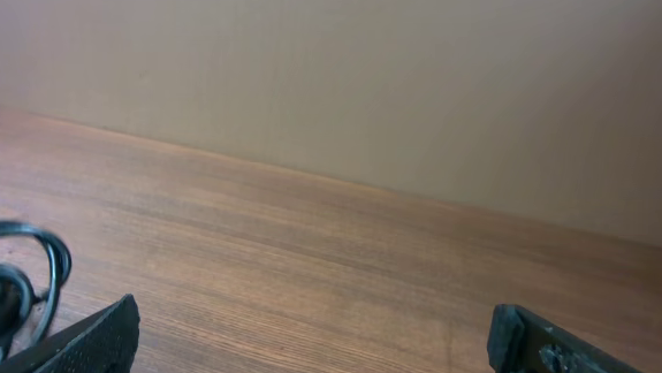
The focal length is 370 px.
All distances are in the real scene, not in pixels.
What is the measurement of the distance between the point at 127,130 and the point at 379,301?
57.2 cm

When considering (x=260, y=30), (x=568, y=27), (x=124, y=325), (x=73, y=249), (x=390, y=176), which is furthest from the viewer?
(x=390, y=176)

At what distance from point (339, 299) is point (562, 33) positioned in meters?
0.46

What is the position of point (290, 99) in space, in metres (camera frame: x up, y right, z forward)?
(0.143, -0.066, 0.610)

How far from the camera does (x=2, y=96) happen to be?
2.302 ft

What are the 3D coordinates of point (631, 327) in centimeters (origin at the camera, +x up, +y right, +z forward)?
(-15.1, 32.2, 40.8)

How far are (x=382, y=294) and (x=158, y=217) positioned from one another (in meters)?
0.29

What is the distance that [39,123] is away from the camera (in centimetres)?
66.1

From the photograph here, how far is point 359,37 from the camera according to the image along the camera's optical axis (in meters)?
0.56

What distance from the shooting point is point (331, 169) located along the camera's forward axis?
2.121ft

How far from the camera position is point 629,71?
0.51 m

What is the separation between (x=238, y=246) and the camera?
0.43 metres

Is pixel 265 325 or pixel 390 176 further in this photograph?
pixel 390 176

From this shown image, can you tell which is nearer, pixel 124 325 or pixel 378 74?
pixel 124 325

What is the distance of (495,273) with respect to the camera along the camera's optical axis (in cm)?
45.9

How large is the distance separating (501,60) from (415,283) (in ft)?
1.13

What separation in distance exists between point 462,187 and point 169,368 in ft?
1.64

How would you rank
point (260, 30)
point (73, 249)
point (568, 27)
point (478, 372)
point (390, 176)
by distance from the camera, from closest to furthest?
point (478, 372), point (73, 249), point (568, 27), point (260, 30), point (390, 176)

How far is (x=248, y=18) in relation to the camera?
1.877 ft

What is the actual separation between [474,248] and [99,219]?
1.556ft

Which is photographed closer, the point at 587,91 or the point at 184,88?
the point at 587,91

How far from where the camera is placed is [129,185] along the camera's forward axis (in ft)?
1.68

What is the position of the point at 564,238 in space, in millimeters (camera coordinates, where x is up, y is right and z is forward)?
(-79, 352, 570)
